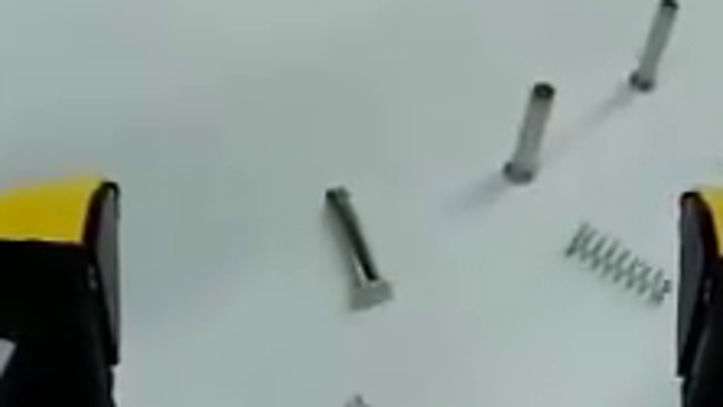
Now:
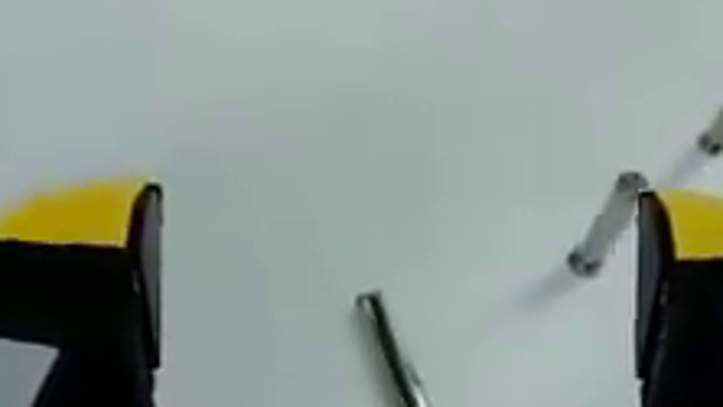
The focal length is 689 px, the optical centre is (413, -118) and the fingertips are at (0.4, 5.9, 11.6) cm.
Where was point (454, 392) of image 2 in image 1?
[405, 266]
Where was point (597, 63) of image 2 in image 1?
[544, 16]
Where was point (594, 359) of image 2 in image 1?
[524, 247]
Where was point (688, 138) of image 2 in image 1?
[621, 76]
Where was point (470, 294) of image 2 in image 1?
[422, 193]
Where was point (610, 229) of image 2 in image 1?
[534, 138]
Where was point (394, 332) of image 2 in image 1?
[357, 220]
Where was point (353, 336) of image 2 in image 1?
[324, 223]
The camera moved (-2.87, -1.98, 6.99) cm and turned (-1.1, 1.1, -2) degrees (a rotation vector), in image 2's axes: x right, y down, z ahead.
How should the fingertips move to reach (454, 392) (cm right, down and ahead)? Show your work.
Same point in image 1: (405, 266)
Lens distortion: too large to triangulate
Depth ≈ 19.5 cm
Right of the camera ≈ 1.4 cm
Down from the camera ≈ 18.1 cm
From the fingertips = (right, down, depth) - fingertips = (1.4, 18.1, 19.5) - (0.4, 5.9, 11.6) = (1.0, 12.2, 7.9) cm
Between the fingers? no
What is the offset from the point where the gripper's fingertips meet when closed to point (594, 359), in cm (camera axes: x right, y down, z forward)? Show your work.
Same point in image 1: (524, 247)
Lens distortion: too large to triangulate
Depth ≈ 20.8 cm
Right of the camera ≈ 6.8 cm
Down from the camera ≈ 18.0 cm
From the fingertips = (right, down, depth) - fingertips = (6.8, 18.0, 20.8) - (0.4, 5.9, 11.6) = (6.4, 12.1, 9.2) cm
Between the fingers? no
